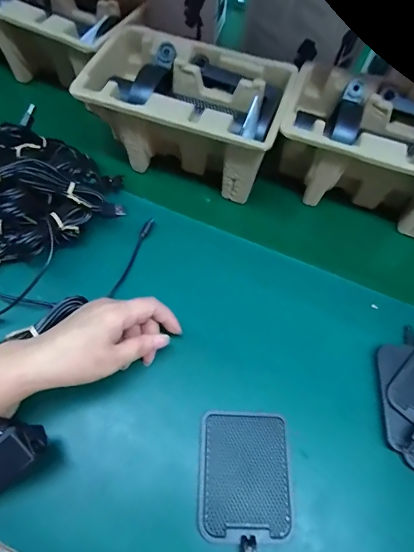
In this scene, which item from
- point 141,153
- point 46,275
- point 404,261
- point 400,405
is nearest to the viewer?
point 400,405

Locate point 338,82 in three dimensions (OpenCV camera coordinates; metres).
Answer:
(0.159, -0.235, 0.444)

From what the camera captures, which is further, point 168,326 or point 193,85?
point 193,85

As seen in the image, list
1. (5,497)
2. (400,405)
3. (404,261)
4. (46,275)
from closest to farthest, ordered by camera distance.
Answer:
(5,497) < (400,405) < (46,275) < (404,261)

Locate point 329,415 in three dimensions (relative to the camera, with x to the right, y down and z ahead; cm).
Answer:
(12.5, 14.2, 37.1)

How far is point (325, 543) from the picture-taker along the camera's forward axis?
29.1cm

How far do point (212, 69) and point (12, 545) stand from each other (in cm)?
52.1

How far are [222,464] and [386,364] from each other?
0.187m

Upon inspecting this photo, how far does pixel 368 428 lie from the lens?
35.9 cm

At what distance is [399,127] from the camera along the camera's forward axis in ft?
1.454

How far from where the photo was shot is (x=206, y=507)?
0.978 feet

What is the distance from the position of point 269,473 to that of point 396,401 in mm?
137

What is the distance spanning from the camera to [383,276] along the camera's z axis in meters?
0.521

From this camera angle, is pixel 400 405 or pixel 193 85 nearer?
pixel 400 405

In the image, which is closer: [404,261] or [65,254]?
[65,254]

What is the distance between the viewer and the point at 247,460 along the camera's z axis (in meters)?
0.320

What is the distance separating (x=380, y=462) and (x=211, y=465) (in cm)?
16.3

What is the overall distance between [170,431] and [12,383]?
6.32 inches

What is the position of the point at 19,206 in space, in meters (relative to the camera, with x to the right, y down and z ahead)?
(-0.195, -0.073, 0.380)

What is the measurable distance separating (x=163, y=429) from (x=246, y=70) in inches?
16.44

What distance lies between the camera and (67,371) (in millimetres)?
280

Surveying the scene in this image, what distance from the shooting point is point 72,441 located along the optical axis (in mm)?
330

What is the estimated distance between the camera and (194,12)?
22.32 inches
